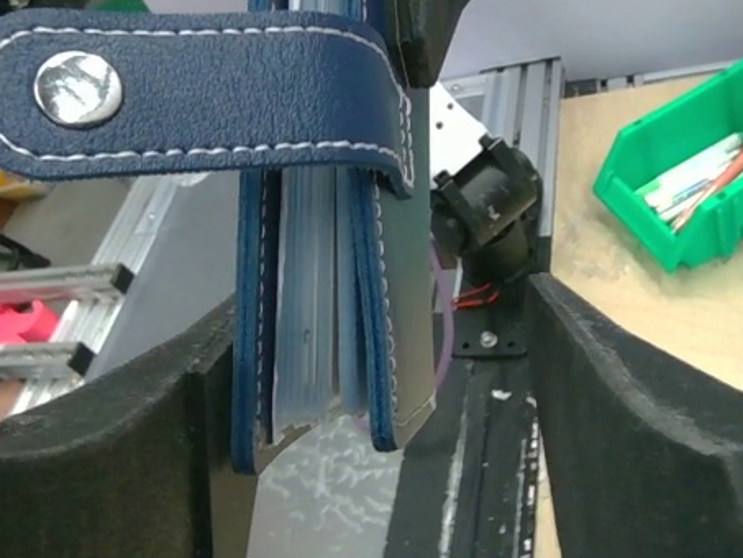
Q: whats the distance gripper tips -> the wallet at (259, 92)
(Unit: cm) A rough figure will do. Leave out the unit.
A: 7
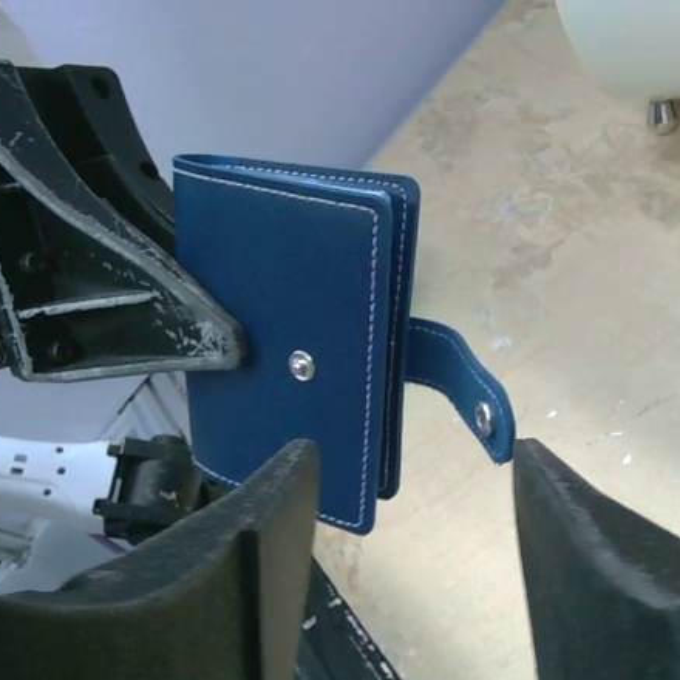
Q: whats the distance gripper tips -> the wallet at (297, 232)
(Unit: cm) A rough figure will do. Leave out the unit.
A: 7
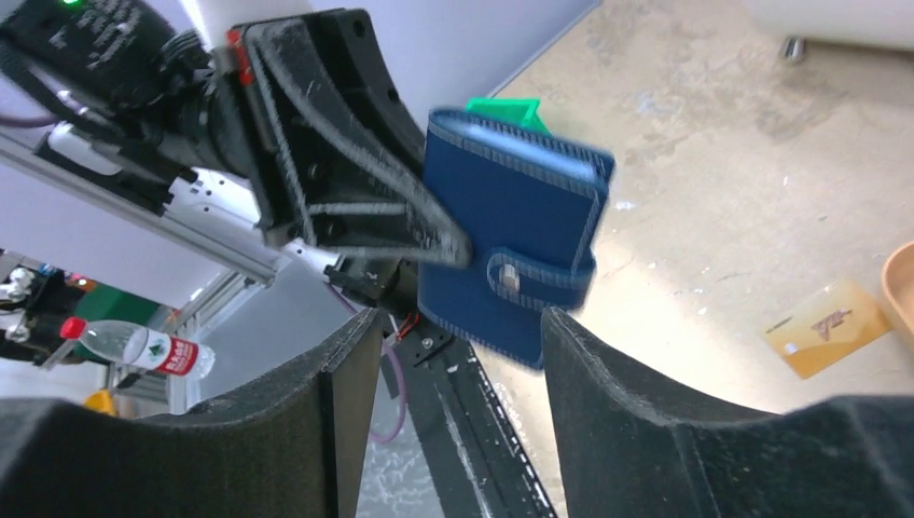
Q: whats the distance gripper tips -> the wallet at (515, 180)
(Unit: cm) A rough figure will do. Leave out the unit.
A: 5
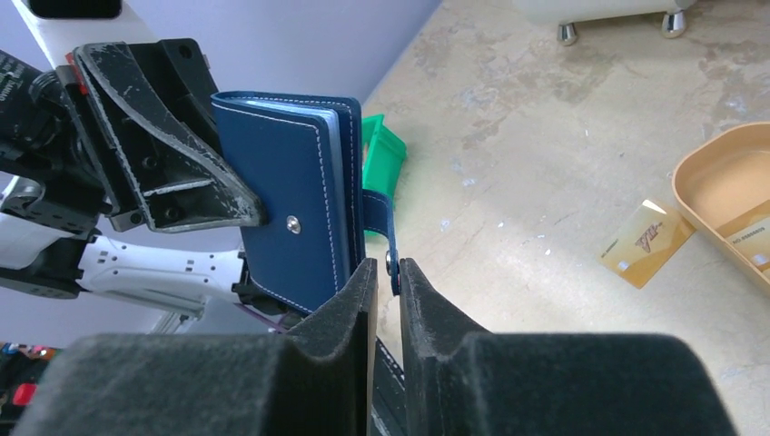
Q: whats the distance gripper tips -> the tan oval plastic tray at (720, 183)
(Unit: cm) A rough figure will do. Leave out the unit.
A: 39
